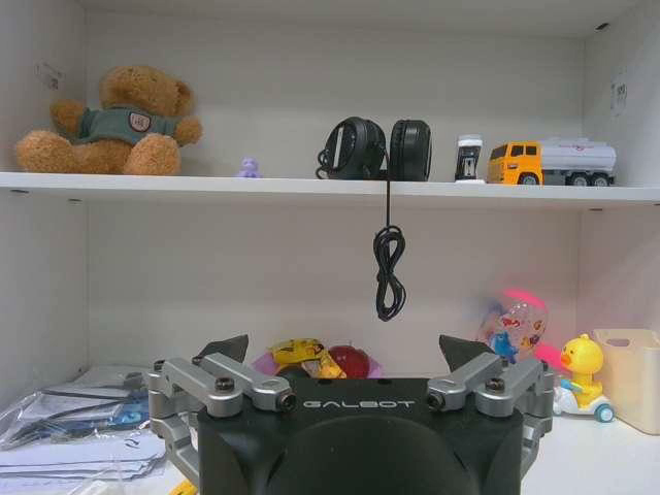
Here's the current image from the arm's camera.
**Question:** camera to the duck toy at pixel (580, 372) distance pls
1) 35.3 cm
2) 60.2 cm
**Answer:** 2) 60.2 cm

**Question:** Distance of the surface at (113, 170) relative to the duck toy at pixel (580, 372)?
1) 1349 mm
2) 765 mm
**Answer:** 2) 765 mm

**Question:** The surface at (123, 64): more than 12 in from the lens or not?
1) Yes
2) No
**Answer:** 1) Yes

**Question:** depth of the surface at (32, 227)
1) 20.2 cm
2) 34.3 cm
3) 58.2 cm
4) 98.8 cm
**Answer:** 3) 58.2 cm

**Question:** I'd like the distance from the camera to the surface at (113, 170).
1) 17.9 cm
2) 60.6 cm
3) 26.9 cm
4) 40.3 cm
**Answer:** 2) 60.6 cm

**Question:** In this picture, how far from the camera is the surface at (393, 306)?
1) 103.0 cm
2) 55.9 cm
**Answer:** 2) 55.9 cm

